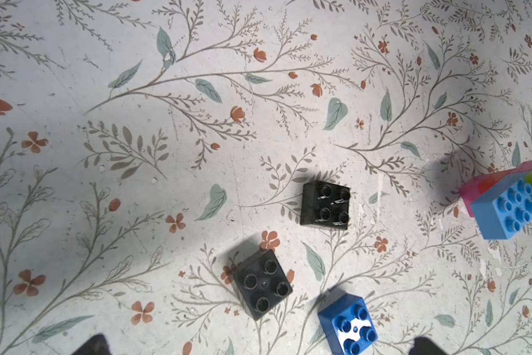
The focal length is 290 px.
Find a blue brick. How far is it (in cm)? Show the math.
Location: (347, 324)
Edges: (326, 337), (370, 318)
Span in the image = sqrt((370 - 326)^2 + (337 - 318)^2) = 48 px
True span: about 3.5 cm
Distance = focal length * true span / span in the image = 290 * 3.5 / 48 = 21.1 cm
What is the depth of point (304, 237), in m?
0.23
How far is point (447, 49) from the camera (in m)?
0.33
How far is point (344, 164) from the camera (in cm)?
25.2
